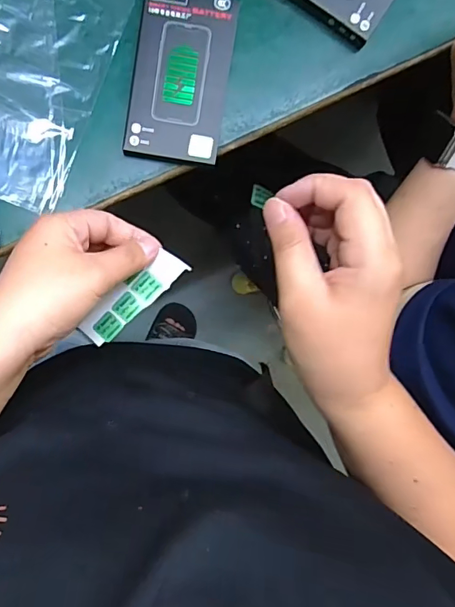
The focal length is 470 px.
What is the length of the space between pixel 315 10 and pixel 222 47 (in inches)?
3.30

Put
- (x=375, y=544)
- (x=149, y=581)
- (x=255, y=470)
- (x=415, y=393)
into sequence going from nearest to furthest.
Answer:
(x=149, y=581) < (x=375, y=544) < (x=255, y=470) < (x=415, y=393)

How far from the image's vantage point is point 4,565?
0.151m

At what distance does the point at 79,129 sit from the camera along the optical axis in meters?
0.387

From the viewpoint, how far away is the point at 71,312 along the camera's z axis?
0.255 meters

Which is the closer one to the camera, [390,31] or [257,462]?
[257,462]

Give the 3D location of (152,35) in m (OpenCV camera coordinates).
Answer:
(-0.062, -0.214, 0.381)

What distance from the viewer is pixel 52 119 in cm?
38.4

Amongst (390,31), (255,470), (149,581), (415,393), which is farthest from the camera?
(390,31)

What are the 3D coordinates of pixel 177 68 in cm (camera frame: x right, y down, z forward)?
(-4.2, -18.9, 38.5)

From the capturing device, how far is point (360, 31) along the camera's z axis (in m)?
0.409

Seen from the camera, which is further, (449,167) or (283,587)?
(449,167)

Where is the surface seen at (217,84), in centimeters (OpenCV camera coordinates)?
(-1.1, -17.9, 39.3)

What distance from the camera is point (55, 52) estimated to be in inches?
15.13

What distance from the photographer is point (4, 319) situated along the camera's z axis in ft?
0.780

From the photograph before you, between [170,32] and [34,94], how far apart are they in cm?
12.2

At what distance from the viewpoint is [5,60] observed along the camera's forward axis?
1.233ft

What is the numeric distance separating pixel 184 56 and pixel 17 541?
36.5 cm

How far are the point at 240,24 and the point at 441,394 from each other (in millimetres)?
331

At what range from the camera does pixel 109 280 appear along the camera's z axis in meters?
0.275

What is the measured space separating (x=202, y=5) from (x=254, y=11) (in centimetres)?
4.5

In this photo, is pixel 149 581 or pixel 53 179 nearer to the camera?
pixel 149 581

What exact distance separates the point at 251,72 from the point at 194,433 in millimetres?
306
